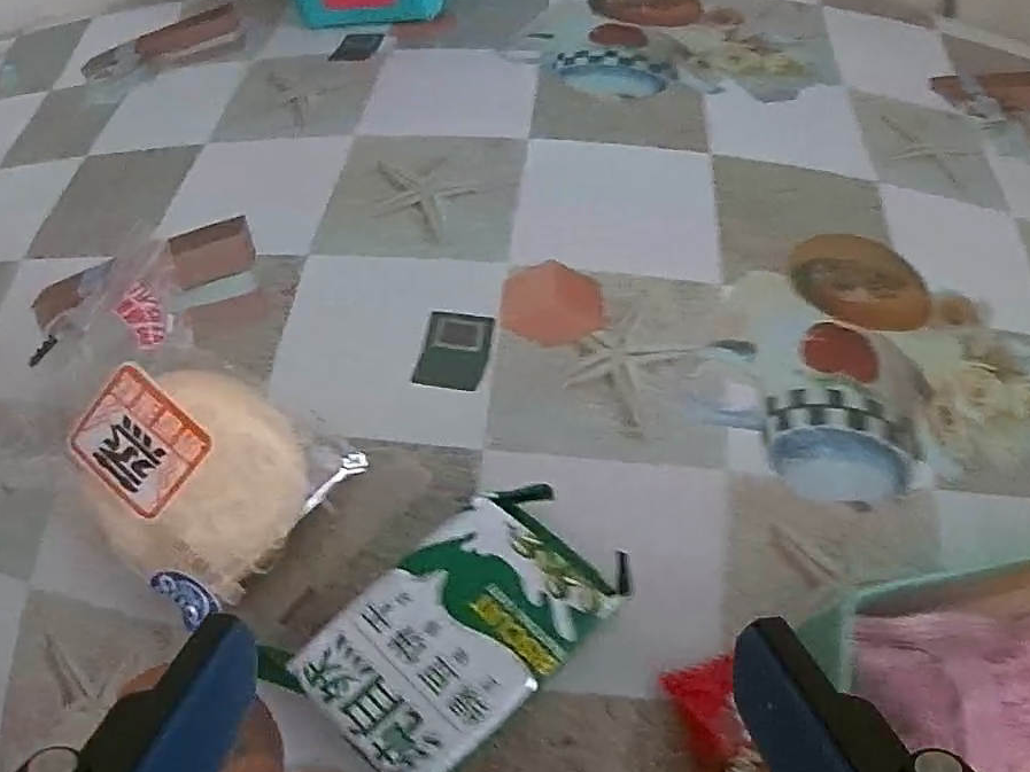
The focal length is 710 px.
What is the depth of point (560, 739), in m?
0.157
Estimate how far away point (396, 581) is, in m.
0.150
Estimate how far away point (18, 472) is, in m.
0.199
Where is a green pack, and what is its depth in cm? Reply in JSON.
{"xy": [464, 652], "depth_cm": 14.4}
